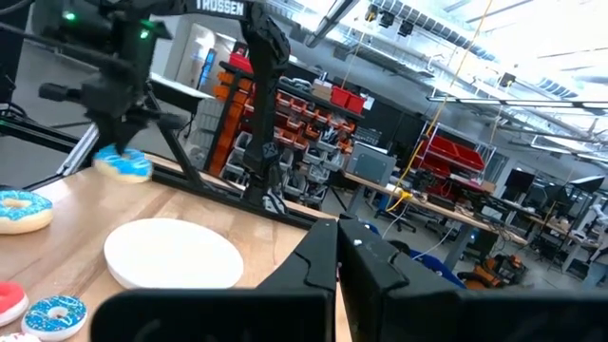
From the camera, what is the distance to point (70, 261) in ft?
1.253

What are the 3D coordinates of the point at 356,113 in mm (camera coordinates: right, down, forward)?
(368, -424, 2211)

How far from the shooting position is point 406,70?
4620 mm

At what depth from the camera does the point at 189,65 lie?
448.8 cm

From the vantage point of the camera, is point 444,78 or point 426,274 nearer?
point 426,274

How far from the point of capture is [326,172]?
226.3cm

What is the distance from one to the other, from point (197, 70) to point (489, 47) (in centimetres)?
409.2

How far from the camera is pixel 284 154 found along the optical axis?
225.0 centimetres

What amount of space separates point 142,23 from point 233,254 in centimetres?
36.0

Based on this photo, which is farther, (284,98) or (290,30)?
(290,30)

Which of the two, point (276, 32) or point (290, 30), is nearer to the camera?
point (276, 32)

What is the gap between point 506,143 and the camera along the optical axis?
15.635ft

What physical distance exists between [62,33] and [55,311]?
302mm

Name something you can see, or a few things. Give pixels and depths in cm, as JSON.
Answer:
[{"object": "donut", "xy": [124, 163], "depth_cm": 45.4}]

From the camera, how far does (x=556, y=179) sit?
465.8 centimetres

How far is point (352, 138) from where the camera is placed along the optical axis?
235.9 centimetres

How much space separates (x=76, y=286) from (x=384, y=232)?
3370mm

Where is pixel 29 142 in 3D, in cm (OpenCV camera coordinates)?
(-58.6, -6.6, 65.2)
